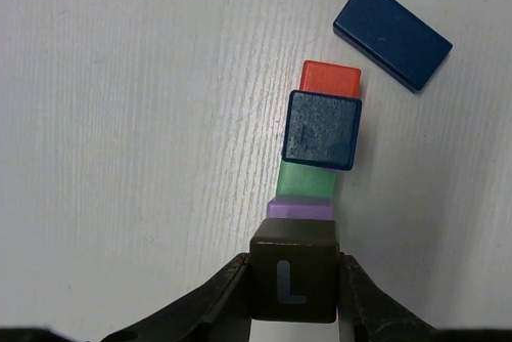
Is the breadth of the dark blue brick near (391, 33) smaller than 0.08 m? yes
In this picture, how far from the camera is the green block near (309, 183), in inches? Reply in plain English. From where the picture was taken, the green block near (309, 183) is about 8.3 in away.
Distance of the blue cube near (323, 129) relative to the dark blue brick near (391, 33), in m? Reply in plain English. The dark blue brick near (391, 33) and the blue cube near (323, 129) are 0.088 m apart.
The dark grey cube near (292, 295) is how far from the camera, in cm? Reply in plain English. Along the camera's viewing axis, the dark grey cube near (292, 295) is 13.4 cm out.
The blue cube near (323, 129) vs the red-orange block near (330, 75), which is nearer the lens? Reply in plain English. The blue cube near (323, 129) and the red-orange block near (330, 75) differ in depth, and the closer of them is the blue cube.
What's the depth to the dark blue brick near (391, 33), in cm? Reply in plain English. The camera is separated from the dark blue brick near (391, 33) by 21.4 cm.
